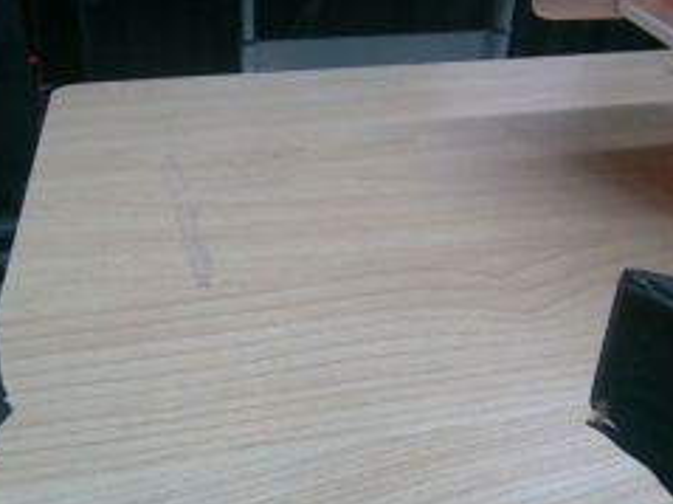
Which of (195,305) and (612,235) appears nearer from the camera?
(195,305)

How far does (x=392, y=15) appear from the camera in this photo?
1.156 m

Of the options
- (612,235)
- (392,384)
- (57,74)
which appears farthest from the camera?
(57,74)

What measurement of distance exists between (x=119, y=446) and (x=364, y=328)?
0.301ft

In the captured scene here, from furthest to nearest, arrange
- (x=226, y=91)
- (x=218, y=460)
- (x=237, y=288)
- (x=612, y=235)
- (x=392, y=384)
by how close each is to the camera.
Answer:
(x=226, y=91) → (x=612, y=235) → (x=237, y=288) → (x=392, y=384) → (x=218, y=460)

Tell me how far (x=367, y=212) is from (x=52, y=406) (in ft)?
0.550

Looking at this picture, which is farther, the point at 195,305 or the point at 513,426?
the point at 195,305

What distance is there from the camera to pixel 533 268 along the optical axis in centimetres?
25.5

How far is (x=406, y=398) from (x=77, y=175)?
217mm

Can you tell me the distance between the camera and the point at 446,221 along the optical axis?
0.288m

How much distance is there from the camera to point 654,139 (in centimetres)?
39.7

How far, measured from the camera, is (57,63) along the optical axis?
101.5cm

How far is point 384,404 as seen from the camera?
0.182 meters

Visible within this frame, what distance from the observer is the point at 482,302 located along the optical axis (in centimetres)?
23.2

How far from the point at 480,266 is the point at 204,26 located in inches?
37.38

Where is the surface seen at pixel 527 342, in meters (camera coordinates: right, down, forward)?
(0.062, 0.030, 0.214)

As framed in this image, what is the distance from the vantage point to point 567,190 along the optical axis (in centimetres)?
32.5

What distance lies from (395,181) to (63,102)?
0.837 ft

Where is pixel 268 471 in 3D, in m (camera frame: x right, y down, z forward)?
(-0.018, 0.057, 0.156)

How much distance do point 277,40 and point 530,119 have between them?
78.8 centimetres

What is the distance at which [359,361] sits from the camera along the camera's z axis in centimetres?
19.8

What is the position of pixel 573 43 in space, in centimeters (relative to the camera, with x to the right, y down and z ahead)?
(42.0, -37.6, 119.2)

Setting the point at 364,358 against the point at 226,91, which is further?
the point at 226,91
